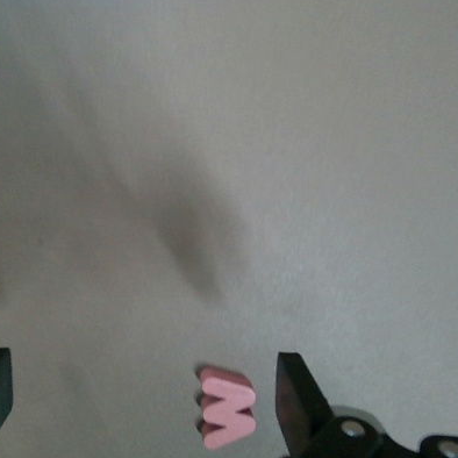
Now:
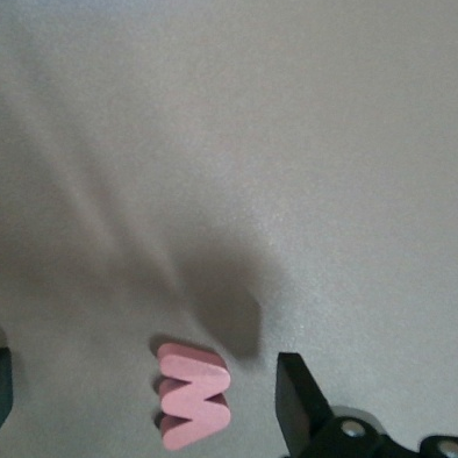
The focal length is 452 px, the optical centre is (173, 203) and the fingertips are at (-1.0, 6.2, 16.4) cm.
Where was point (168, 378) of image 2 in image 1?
[208, 395]
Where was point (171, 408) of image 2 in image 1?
[210, 418]
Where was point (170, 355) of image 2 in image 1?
[210, 377]
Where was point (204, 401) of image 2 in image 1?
[235, 413]
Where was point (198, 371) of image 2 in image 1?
[231, 390]
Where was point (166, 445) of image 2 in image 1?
[206, 446]
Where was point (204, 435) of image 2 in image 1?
[235, 438]
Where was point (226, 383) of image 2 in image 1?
[252, 399]
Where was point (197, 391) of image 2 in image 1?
[229, 405]
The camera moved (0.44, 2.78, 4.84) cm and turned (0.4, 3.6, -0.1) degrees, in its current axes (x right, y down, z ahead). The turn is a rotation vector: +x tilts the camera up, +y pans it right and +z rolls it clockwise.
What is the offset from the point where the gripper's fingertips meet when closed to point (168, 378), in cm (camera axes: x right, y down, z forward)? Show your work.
In image 1: (208, 395)
Lens distortion: small, but the shift is too small to rely on once the turn is undone
Estimated depth ≈ 15.5 cm
Right of the camera = (x - centre x) × depth / focal length = (168 - 173) × 15.5 / 452 = -0.2 cm
Down from the camera = (y - centre y) × depth / focal length = (378 - 203) × 15.5 / 452 = 6.0 cm
From the fingertips = (right, down, depth) - fingertips = (-0.2, 6.0, 15.5) - (-1.0, 6.2, 16.4) = (0.8, -0.2, -0.9) cm
If I closed now, would that point be between the fingertips? yes
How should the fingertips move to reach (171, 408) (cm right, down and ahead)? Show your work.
In image 1: (210, 418)
Lens distortion: small
Corrected for the turn = (210, 418) rotated by (-0.4, -3.6, 0.1) degrees = (181, 421)
Parallax in y = 421 - 408 = 13 px
Pixels from centre = 421 - 203 = 218 px
Depth = (focal length × move down - pixels from centre × move ahead) / parallax = (452 × 2.78 - 218 × 4.84) / 13 = (1256.56 - 1055.12) / 13 = 201.44 / 13 = 15.5 cm
Right of the camera = (x - centre x) × depth / focal length = (171 - 173) × 15.5 / 452 = -0.1 cm
Down from the camera = (y - centre y) × depth / focal length = (408 - 203) × 15.5 / 452 = 7.0 cm
From the fingertips = (right, down, depth) - fingertips = (-0.1, 7.0, 15.5) - (-1.0, 6.2, 16.4) = (0.9, 0.8, -0.9) cm
If I closed now, would that point be between the fingertips? yes
